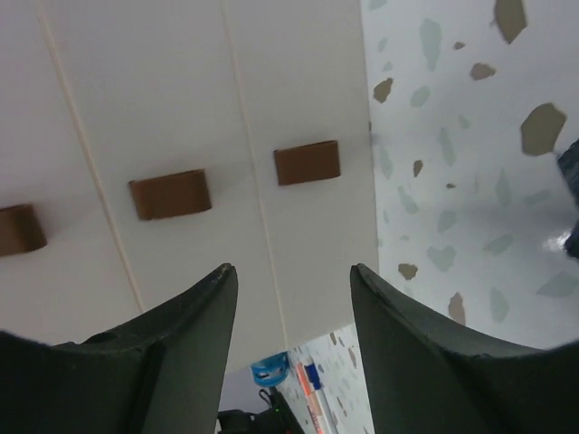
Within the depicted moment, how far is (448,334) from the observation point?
0.07m

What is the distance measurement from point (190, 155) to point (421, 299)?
15.5 cm

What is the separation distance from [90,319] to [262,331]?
10.0 centimetres

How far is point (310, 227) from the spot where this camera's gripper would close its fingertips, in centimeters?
7.2

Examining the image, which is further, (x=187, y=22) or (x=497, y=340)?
(x=187, y=22)

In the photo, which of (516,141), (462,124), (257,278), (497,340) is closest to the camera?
(497,340)

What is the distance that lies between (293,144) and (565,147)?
124 millimetres

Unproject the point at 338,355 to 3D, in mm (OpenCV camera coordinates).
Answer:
(44, 141, 375)

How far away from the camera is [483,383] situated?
0.05m

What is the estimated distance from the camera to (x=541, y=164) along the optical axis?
12.5cm

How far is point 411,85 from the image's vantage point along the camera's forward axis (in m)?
0.17

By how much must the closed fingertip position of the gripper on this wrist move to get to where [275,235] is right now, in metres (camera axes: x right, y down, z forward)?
(-0.011, -0.010, 0.063)

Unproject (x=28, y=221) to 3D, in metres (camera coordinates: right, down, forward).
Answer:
(-0.118, 0.000, 0.155)

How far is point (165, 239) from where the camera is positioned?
0.610 ft

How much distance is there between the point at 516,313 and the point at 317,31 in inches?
6.56

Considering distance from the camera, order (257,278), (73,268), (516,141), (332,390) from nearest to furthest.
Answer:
(516,141)
(73,268)
(257,278)
(332,390)

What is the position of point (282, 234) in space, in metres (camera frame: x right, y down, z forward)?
(-0.008, 0.007, 0.213)

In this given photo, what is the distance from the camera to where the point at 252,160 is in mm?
193

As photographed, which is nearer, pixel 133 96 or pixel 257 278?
pixel 133 96

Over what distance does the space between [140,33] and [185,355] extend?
5.72 inches

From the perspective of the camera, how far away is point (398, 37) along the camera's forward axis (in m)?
0.17

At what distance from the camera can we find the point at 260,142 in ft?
0.63

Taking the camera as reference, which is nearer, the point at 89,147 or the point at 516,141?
the point at 516,141

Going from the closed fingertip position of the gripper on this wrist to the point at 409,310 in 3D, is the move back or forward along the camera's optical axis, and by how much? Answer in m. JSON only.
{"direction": "back", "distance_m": 0.059}

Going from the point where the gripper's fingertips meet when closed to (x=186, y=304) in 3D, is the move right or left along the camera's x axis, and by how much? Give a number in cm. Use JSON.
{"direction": "left", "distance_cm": 2.8}

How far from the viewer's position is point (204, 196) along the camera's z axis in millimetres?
178

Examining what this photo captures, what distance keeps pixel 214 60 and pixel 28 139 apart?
0.294 feet
